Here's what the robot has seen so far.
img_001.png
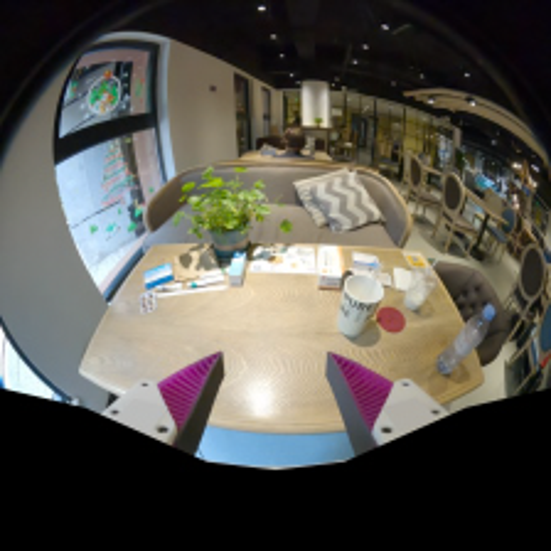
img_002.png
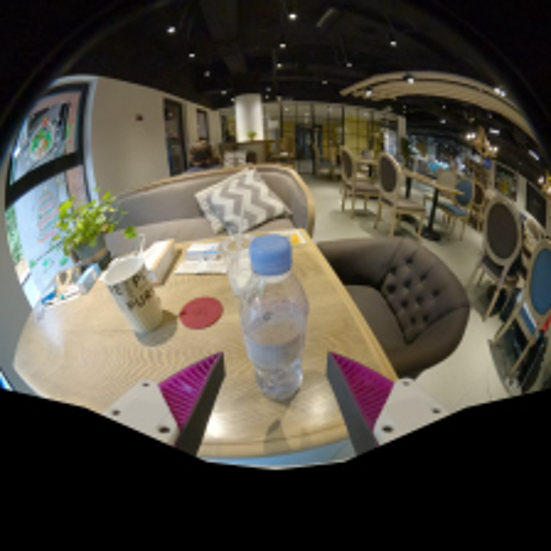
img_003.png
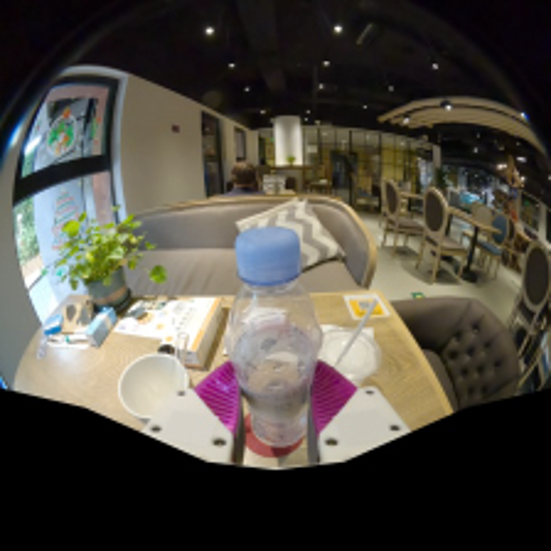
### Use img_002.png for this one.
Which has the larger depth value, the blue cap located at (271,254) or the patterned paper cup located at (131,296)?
the patterned paper cup

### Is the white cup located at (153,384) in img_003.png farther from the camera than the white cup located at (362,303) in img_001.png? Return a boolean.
false

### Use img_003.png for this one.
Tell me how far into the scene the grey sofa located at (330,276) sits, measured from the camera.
105.4 centimeters

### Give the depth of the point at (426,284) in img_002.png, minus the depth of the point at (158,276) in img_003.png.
9.2 centimeters

